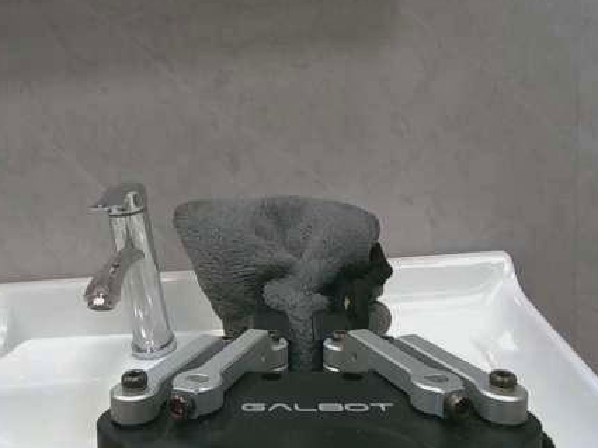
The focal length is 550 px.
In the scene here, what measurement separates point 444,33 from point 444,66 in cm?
3.4

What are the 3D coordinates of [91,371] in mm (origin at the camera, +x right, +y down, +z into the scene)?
(-221, 157, 578)

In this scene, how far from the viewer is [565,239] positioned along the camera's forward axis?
623 mm

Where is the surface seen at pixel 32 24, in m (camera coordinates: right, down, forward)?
(-0.297, -0.223, 0.581)

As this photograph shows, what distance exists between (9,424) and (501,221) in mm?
568

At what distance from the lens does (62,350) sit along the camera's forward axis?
2.046ft

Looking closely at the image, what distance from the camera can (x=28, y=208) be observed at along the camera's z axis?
0.638m

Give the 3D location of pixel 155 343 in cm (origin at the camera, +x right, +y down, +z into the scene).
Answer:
(-15.6, 12.9, 58.9)

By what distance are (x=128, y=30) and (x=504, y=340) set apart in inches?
19.85

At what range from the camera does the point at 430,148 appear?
23.67 inches

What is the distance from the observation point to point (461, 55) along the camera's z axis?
0.574 metres

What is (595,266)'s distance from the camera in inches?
24.83

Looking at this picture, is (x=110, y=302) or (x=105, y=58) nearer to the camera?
(x=110, y=302)

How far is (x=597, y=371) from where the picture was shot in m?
0.664

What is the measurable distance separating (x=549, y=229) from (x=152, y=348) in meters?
0.457

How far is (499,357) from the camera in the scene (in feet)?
1.727

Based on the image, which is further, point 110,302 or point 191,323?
point 191,323

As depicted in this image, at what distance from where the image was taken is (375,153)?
60.5 cm

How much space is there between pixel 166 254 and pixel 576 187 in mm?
468

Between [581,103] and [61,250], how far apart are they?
613mm
